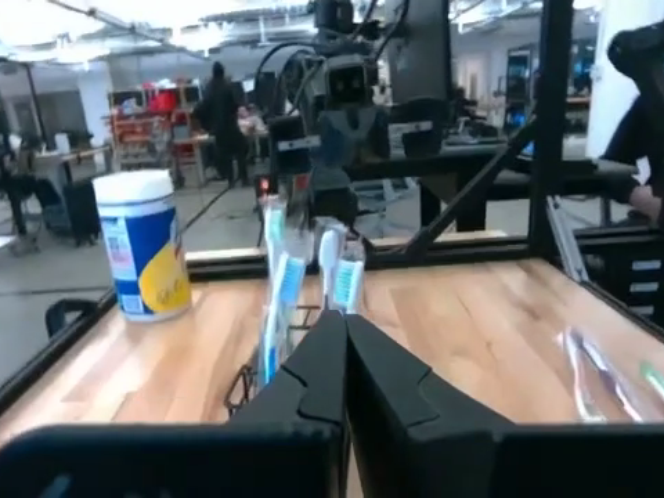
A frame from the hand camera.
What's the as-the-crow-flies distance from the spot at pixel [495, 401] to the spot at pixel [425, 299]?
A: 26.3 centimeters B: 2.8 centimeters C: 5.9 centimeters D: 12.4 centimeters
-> A
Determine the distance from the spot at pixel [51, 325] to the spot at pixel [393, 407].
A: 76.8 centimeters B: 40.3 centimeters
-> A
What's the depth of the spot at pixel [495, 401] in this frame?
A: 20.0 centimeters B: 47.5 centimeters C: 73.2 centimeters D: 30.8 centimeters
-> B
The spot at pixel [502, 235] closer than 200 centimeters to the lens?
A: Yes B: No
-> A
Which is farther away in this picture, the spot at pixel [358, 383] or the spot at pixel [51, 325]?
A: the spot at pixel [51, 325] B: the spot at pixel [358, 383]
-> A
